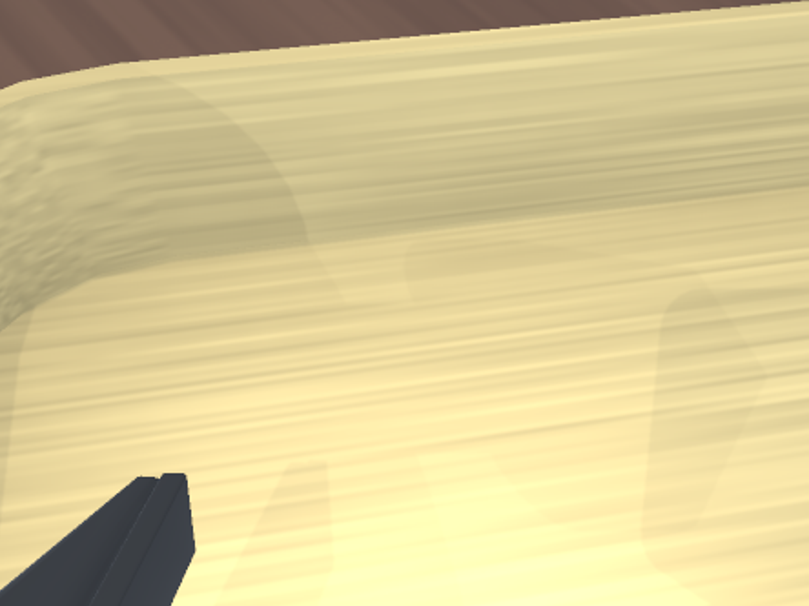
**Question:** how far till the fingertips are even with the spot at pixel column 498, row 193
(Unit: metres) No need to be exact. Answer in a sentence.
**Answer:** Along the tool axis, the spot at pixel column 498, row 193 sits beyond the tool tip by 0.07 metres.

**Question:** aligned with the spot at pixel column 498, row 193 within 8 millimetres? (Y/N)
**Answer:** N

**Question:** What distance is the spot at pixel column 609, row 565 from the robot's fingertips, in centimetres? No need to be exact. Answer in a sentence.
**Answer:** Right now, the spot at pixel column 609, row 565 is 3 centimetres from the gripper tips.

